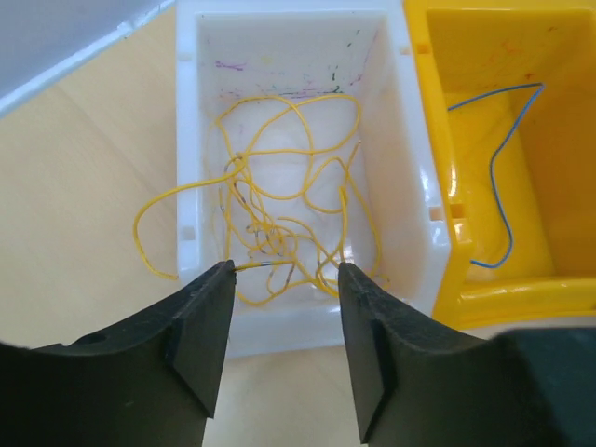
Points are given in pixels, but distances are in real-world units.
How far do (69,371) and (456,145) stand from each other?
0.896ft

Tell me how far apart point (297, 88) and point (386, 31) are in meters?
0.076

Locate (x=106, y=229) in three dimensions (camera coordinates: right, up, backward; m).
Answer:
(-0.124, -0.001, -0.231)

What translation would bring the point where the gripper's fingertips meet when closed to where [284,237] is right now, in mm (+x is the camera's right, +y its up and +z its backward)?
(-5, 11, -88)

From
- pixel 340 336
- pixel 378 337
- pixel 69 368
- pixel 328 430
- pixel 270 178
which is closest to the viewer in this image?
pixel 69 368

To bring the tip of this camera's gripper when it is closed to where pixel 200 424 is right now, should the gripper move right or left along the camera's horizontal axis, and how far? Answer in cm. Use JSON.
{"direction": "left", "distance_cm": 2.1}

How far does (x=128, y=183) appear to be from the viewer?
0.786 feet

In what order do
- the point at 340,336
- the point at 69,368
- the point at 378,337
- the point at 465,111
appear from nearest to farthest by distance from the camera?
1. the point at 69,368
2. the point at 378,337
3. the point at 340,336
4. the point at 465,111

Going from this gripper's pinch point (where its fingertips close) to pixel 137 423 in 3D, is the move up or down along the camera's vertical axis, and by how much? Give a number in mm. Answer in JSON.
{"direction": "down", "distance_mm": 18}

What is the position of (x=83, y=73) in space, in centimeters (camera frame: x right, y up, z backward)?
(-15.4, 11.0, -25.5)

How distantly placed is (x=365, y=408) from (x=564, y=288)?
0.572 feet

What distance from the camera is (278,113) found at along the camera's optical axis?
10.08 inches

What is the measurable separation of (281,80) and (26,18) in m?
0.161

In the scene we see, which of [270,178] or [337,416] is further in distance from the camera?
[270,178]

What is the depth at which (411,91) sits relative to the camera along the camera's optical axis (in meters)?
0.189

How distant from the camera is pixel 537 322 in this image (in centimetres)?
24.0

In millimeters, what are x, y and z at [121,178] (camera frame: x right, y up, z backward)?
(-119, 33, -240)

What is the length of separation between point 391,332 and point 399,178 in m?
0.135

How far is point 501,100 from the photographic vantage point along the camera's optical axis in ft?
0.905

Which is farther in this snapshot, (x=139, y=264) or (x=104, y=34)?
(x=104, y=34)

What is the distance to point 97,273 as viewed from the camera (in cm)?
22.5

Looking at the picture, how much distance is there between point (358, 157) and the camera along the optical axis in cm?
25.4

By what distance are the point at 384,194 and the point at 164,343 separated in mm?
174

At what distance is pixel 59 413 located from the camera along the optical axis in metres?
0.047

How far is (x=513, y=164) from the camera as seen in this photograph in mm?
265

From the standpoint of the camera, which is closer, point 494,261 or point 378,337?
point 378,337

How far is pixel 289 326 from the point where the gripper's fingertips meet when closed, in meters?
0.052
